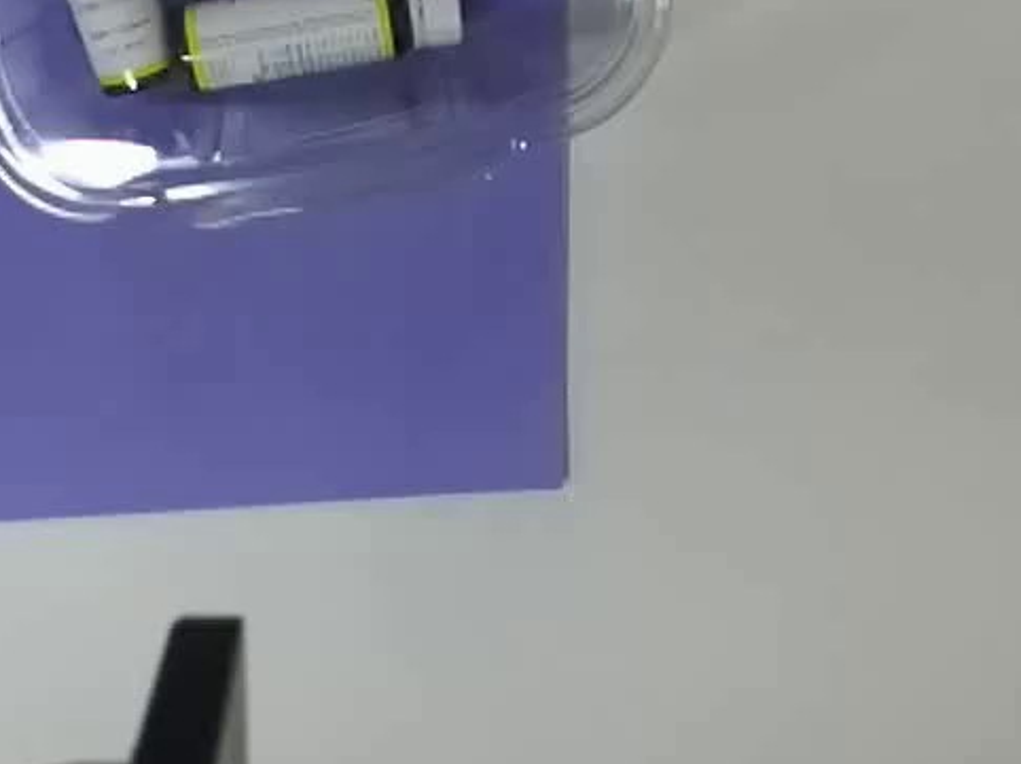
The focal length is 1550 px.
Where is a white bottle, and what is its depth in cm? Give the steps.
Location: (318, 28)
Edge pixels: (182, 52), (461, 0)
Span in the image = sqrt((461 - 182)^2 + (52 - 0)^2) = 284 px
True span ≈ 7.9 cm
Distance = focal length * true span / span in the image = 1550 * 7.9 / 284 = 43.1 cm
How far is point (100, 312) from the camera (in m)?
0.49
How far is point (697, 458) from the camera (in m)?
0.53
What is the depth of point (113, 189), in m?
0.47
